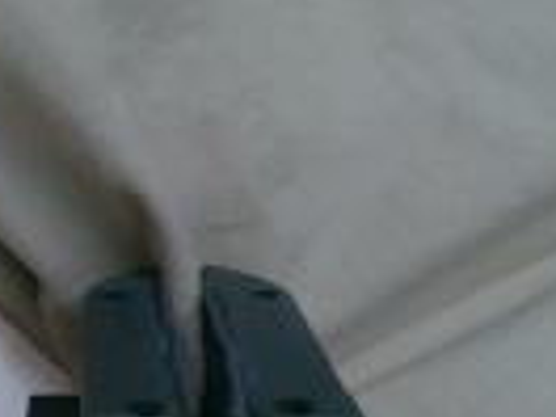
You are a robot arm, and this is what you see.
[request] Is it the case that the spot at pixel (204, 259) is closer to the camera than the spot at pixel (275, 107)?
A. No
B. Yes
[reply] B. Yes
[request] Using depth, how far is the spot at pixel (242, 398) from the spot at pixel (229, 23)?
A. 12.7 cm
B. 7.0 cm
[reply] B. 7.0 cm
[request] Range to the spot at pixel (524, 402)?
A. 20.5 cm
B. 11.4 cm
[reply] B. 11.4 cm
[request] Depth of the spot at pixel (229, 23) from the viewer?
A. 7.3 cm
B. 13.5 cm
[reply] B. 13.5 cm
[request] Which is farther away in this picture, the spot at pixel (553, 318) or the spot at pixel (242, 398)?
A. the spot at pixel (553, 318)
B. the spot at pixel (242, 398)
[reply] A. the spot at pixel (553, 318)
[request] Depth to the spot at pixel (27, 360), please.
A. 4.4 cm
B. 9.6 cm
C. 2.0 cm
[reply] B. 9.6 cm
